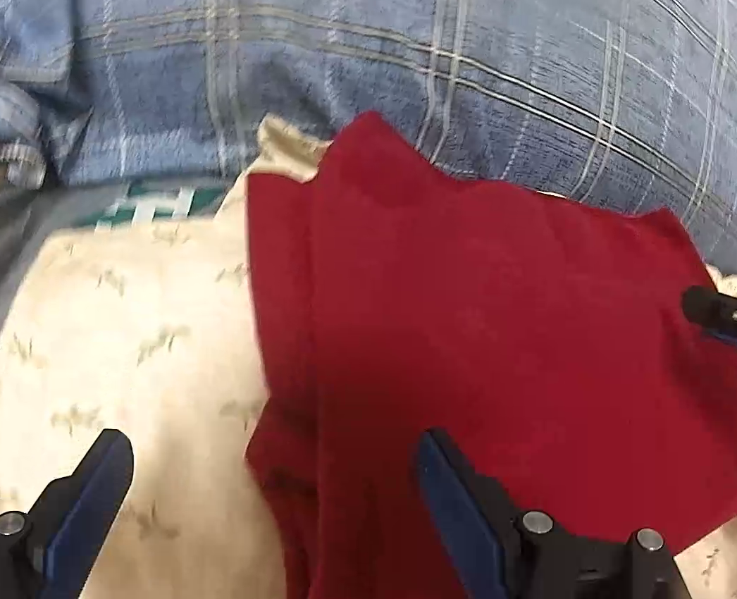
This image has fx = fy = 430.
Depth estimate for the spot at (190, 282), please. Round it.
0.19 metres

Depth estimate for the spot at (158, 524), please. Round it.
0.12 metres

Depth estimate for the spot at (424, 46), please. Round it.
0.25 metres

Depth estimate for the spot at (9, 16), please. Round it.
0.16 metres

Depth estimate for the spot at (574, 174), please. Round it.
0.32 metres

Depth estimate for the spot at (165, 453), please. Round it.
0.14 metres

